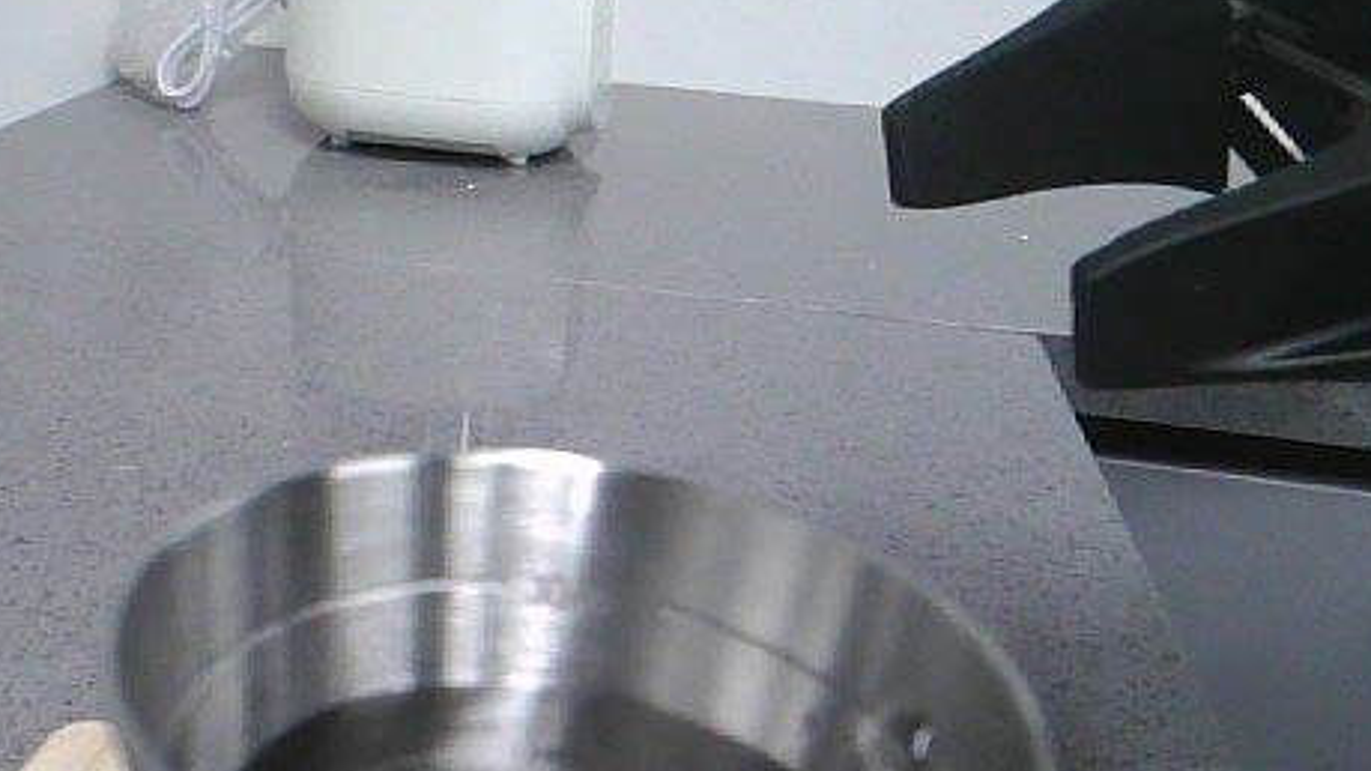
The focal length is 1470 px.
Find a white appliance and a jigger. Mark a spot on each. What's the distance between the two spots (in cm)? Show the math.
White appliance: at (446, 13), depth ≈ 91.0 cm
Jigger: at (577, 751), depth ≈ 10.2 cm
Offset across the image ≈ 35.6 cm
Depth offset = 91.0 - 10.2 = 80.8 cm
Straight-line distance = √(offset across the image² + depth offset²) = √(35.6² + 80.8²) = 88.3 cm
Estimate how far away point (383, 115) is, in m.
0.944
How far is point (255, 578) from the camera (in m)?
0.089
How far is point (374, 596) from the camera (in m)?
0.096
